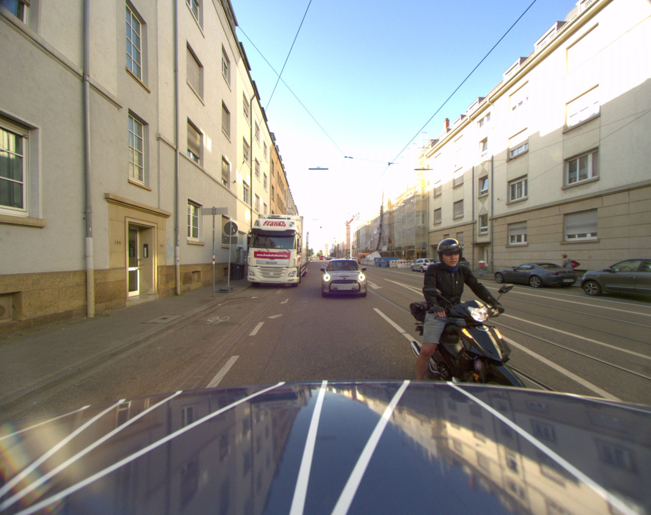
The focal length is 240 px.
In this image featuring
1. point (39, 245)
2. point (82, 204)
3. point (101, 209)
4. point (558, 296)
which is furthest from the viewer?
point (558, 296)

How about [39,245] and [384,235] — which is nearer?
[39,245]

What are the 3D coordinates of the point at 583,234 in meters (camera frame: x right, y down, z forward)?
(14.27, -1.24, 13.41)

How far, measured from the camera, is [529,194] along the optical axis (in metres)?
16.7

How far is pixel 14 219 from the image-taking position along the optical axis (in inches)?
174

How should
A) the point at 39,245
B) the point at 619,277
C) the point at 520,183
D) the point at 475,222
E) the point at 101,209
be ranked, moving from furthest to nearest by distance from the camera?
1. the point at 475,222
2. the point at 520,183
3. the point at 619,277
4. the point at 101,209
5. the point at 39,245

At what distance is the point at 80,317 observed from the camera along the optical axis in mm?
5406

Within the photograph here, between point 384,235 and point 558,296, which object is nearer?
point 558,296

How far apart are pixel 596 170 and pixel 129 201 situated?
70.2 ft

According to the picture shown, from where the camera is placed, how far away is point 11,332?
4.21 meters

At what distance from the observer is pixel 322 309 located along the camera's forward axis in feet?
25.1

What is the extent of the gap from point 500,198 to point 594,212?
6.73 m

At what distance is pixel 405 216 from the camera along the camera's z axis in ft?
113

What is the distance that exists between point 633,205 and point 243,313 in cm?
1765

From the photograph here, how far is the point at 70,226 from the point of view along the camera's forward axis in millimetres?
5221

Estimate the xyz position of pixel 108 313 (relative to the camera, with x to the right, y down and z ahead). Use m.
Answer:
(-5.51, 1.41, 6.15)

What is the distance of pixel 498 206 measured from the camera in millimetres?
19487

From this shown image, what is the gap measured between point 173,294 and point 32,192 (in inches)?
202

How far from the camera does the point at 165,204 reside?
28.2 feet

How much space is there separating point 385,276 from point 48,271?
60.4 feet

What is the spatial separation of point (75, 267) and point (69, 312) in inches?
38.3

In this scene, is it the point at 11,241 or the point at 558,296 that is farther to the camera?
the point at 558,296

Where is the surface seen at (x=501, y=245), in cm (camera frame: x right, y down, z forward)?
(1392, -93, 1916)
